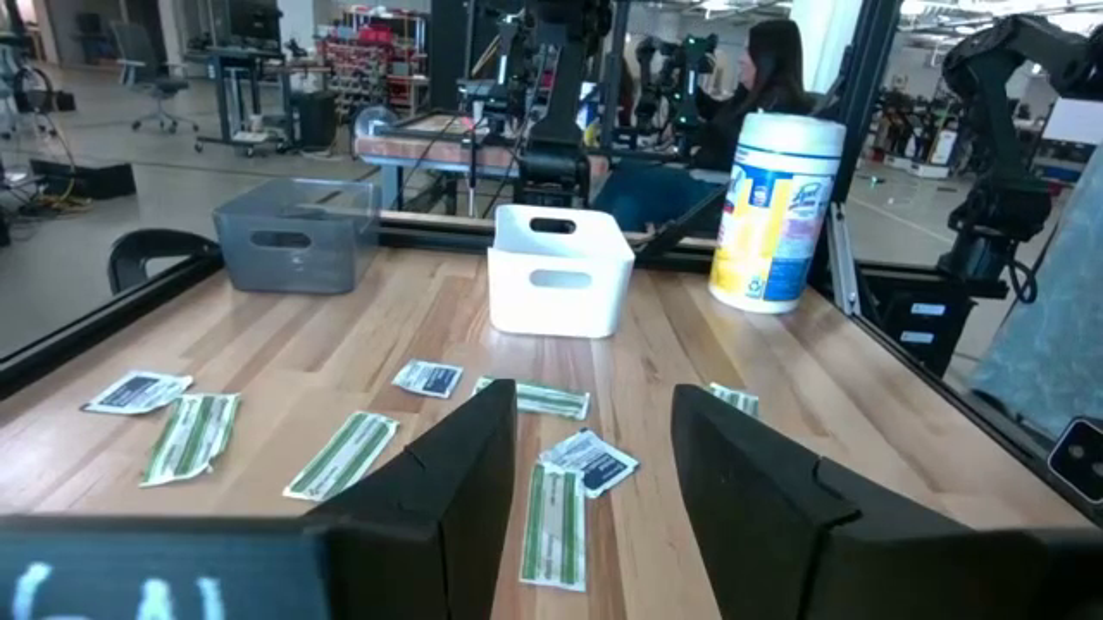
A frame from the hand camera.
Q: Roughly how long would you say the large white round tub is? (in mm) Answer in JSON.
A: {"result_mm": 214}
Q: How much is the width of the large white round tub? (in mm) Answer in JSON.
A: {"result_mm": 104}
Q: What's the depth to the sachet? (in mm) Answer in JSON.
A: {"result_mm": 372}
